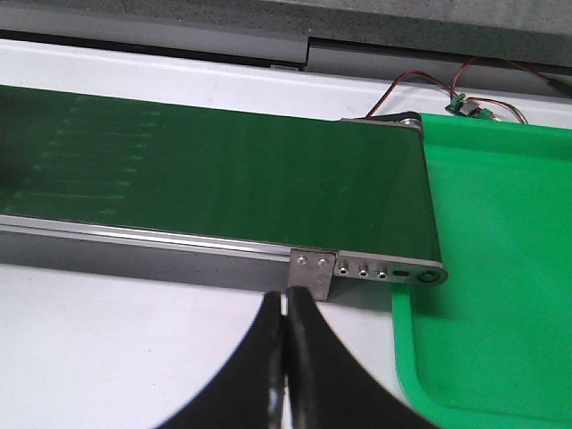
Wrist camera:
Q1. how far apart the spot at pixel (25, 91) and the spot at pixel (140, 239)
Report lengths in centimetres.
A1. 20.6

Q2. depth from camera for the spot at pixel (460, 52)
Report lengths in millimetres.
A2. 523

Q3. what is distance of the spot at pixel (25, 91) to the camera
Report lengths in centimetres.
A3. 40.9

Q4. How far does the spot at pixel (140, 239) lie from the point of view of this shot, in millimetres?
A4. 320

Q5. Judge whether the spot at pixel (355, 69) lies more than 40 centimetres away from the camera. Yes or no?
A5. Yes.

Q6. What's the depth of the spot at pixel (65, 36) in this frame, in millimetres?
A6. 578

